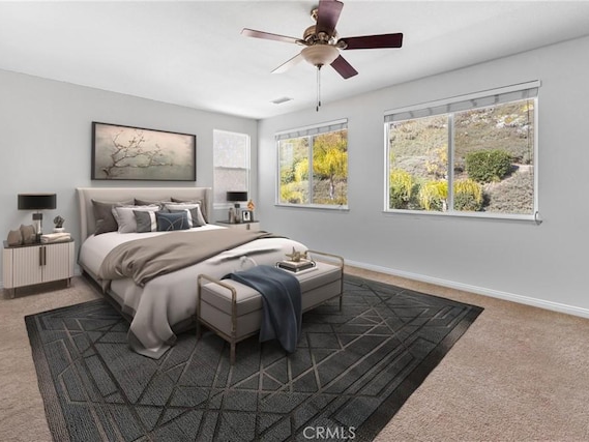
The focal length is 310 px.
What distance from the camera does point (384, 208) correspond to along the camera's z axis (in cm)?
456

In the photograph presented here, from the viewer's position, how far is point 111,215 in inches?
169

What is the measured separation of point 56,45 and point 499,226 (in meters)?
5.02

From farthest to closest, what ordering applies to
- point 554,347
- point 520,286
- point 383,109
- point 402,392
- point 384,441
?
point 383,109, point 520,286, point 554,347, point 402,392, point 384,441

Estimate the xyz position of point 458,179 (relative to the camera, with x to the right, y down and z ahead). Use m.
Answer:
(2.05, -0.52, 3.89)

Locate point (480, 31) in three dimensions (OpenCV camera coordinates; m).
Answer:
(1.71, -1.74, 2.84)

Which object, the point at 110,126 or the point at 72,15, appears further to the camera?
the point at 110,126

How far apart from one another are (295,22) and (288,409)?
2.92m

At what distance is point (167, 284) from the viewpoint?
8.09 feet

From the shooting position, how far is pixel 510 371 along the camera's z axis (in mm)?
2135

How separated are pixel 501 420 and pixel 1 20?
4.68m

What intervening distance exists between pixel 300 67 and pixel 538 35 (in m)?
2.35

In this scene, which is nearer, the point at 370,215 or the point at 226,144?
the point at 370,215

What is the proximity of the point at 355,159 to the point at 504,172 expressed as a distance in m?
2.02

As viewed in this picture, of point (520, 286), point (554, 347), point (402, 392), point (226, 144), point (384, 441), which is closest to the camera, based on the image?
point (384, 441)

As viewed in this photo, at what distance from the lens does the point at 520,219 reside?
3353mm

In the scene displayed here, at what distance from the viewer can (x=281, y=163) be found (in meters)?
6.18

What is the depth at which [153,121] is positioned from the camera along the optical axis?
499 cm

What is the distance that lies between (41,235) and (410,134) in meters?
4.83

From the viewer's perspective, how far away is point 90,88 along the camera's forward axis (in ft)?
14.4

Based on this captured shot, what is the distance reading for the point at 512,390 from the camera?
1.93 m

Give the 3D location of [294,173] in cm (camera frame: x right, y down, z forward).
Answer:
(0, -90, 595)

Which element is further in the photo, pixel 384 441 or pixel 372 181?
pixel 372 181
